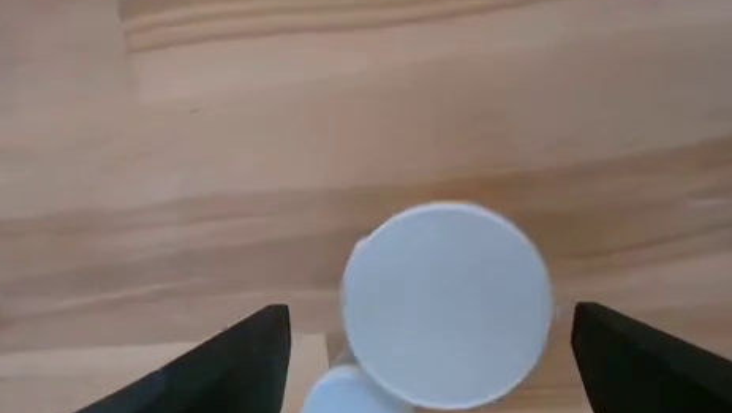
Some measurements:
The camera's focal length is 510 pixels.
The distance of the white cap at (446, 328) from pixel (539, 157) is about 8.1 cm.
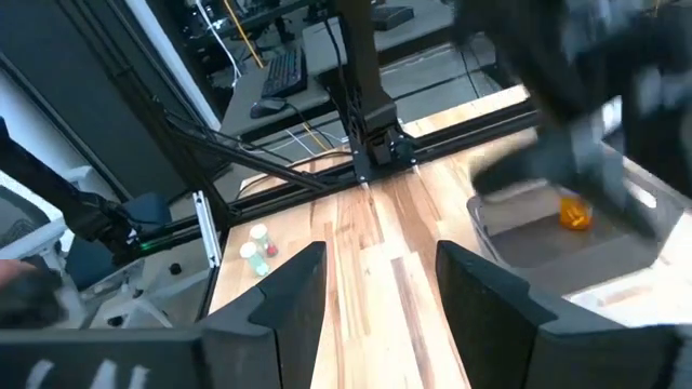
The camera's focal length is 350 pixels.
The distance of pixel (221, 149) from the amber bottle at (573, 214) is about 59.1 cm.
